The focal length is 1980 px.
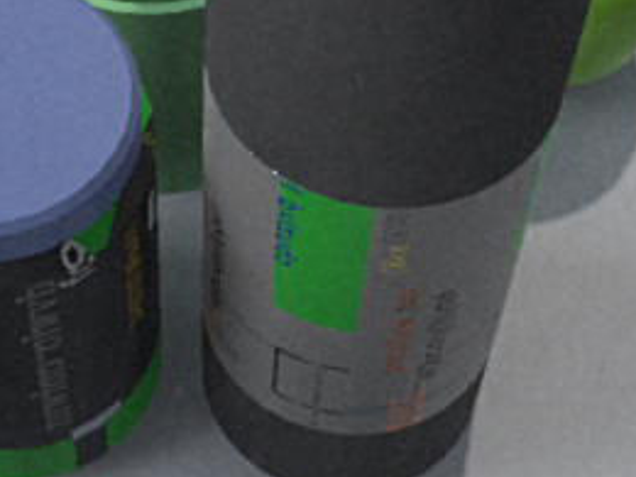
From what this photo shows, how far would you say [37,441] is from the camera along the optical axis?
49.6 centimetres

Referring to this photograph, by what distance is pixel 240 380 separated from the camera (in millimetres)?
492

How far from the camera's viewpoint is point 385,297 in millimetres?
428

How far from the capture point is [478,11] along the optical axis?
1.161 ft

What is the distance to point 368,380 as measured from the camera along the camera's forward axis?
18.28 inches

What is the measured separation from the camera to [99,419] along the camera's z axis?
50.1 cm

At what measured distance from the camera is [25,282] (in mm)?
425
